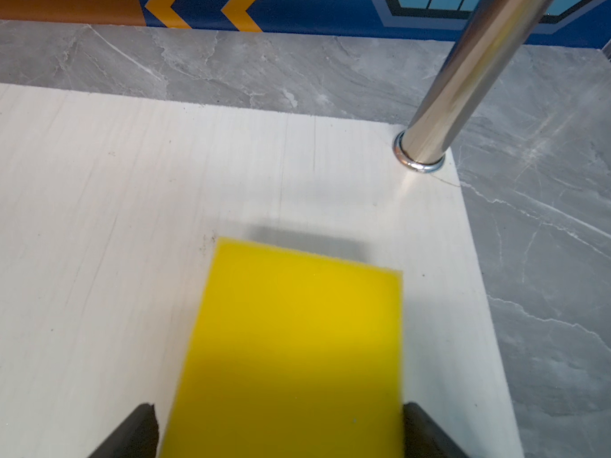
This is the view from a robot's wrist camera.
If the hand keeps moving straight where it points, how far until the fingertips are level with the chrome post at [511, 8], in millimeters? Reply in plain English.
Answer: The chrome post at [511, 8] lies ahead of the gripper tips, along the gripper axis, by 70 mm.
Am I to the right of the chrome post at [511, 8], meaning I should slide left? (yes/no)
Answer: no
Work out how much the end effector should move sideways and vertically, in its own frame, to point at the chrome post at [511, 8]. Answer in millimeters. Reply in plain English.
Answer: The alignment correction needed for the chrome post at [511, 8] in the gripper's own frame is 84 mm right and 110 mm up.
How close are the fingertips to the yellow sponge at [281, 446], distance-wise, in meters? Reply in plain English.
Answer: The gap between the jaw tips and the yellow sponge at [281, 446] is about 0.009 m.
